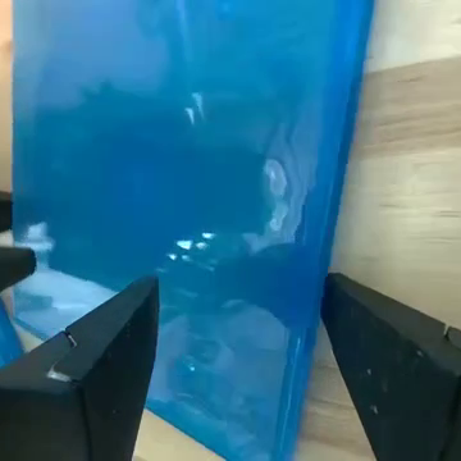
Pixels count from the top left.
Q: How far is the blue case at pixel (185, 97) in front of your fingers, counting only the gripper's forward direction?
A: About 3.6 centimetres
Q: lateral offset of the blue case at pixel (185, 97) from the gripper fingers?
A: Left 1.9 centimetres
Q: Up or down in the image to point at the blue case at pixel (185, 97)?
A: Up
